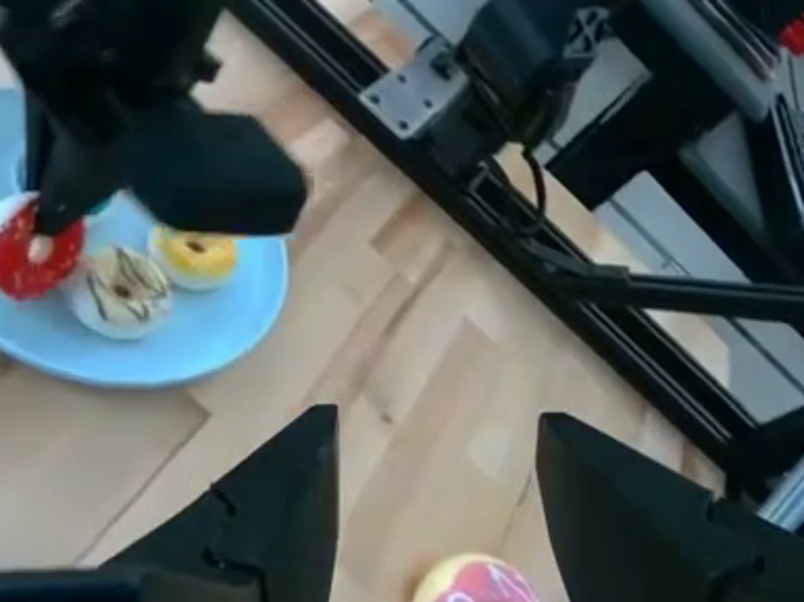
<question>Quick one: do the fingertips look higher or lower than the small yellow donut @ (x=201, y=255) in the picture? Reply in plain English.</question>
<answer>In the picture, the fingertips appear lower than the small yellow donut @ (x=201, y=255).</answer>
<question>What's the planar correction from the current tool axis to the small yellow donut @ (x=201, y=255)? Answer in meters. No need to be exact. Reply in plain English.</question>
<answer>You'd move 0.11 m to the left and 0.03 m down.</answer>
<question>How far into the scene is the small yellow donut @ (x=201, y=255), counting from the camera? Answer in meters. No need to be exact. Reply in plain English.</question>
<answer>That's 0.36 m.</answer>
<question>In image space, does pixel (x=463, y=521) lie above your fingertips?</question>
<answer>No.</answer>
